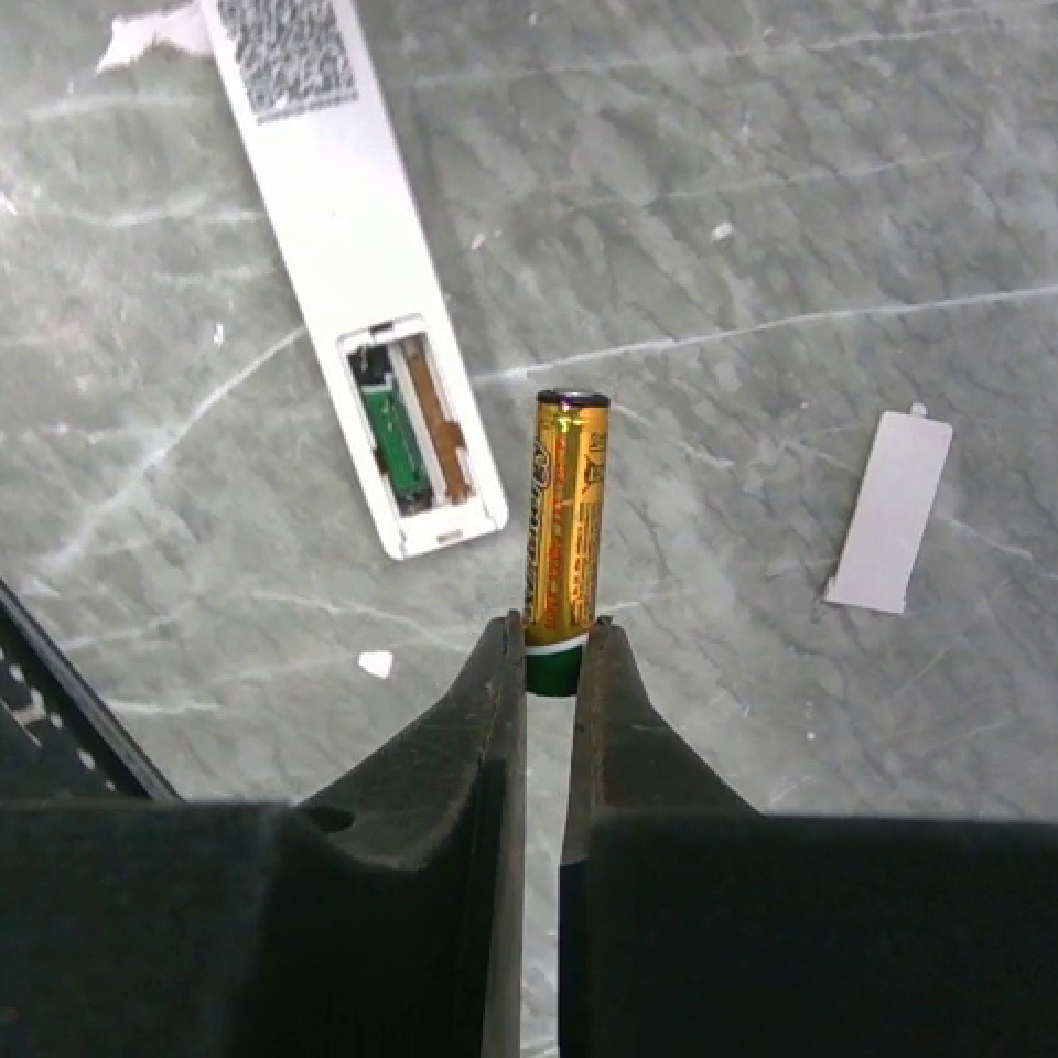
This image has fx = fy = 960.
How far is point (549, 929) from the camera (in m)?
0.05
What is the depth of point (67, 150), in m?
0.24
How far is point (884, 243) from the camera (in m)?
0.28
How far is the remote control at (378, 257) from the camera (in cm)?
23.7
